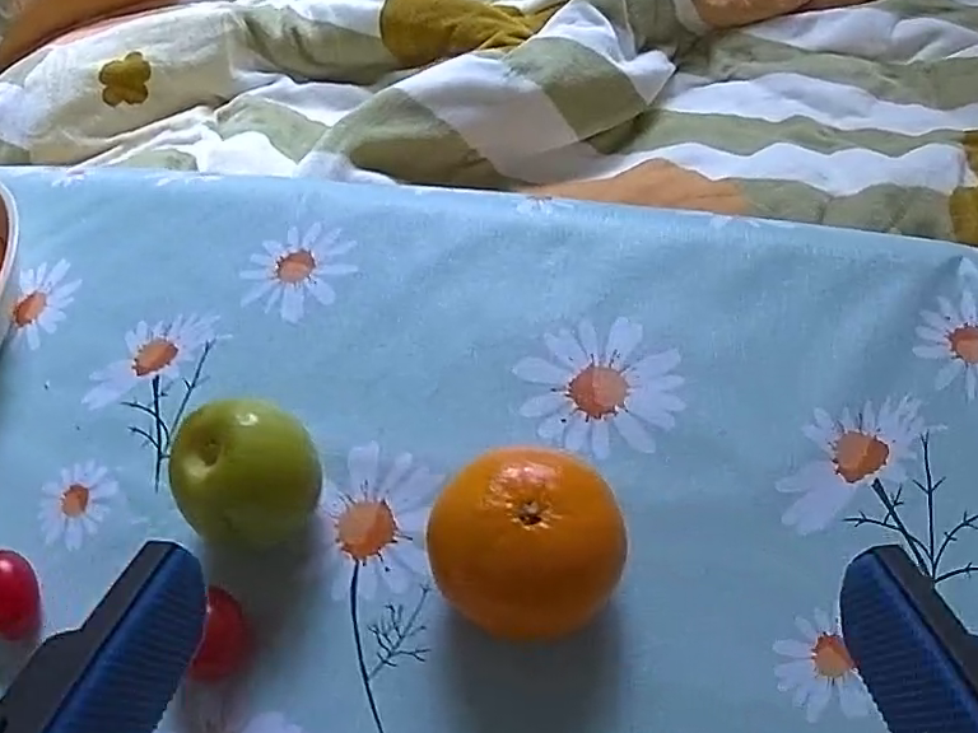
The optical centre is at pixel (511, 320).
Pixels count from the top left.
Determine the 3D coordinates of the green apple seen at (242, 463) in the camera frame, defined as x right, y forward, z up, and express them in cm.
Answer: (-8.5, 23.0, -3.9)
